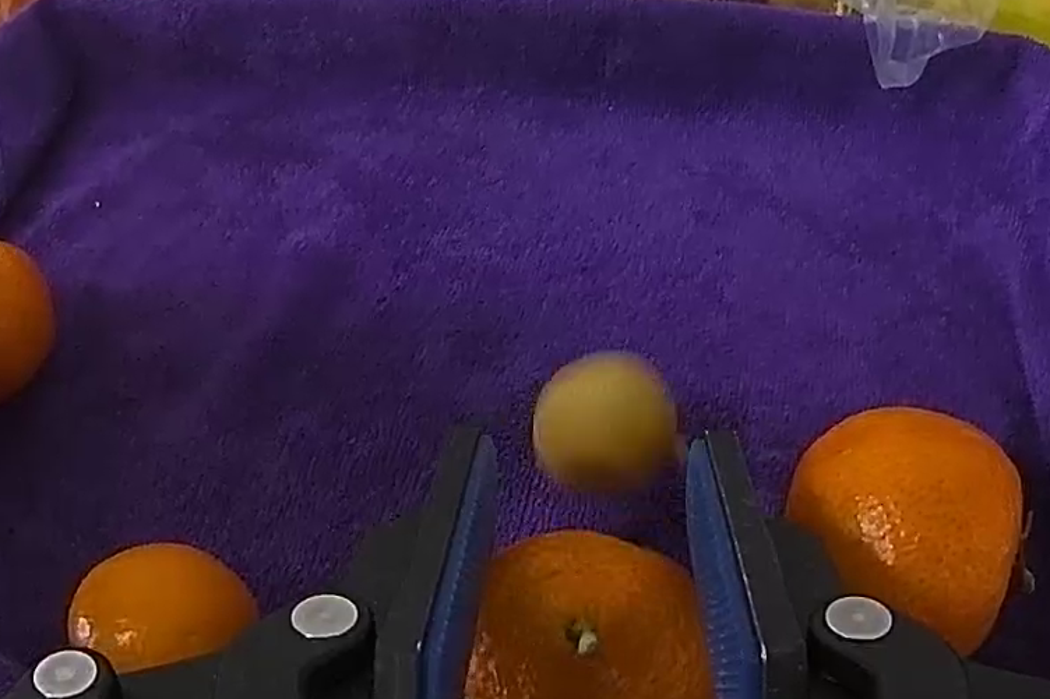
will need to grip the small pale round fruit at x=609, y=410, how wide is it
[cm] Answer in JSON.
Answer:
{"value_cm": 2.5}
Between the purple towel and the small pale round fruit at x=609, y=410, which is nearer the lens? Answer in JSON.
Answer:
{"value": "small pale round fruit"}
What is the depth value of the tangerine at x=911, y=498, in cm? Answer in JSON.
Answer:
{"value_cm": 11.3}
